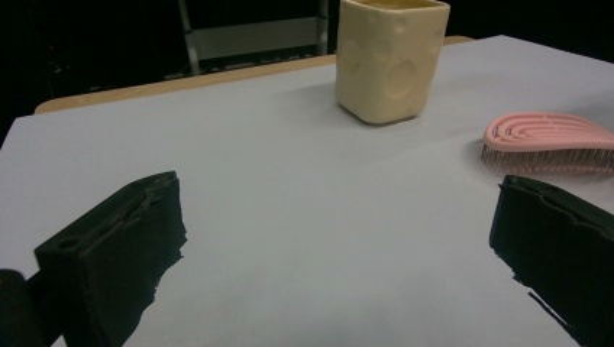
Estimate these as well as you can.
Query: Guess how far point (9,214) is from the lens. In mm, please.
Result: Approximately 223 mm.
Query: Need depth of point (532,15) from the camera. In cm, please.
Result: Approximately 111.0 cm.
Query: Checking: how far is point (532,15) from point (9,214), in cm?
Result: Approximately 147.3 cm.
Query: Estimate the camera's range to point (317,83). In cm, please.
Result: Approximately 42.4 cm.
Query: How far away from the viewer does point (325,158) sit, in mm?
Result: Approximately 284 mm.
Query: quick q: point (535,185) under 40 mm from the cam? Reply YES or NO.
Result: NO.
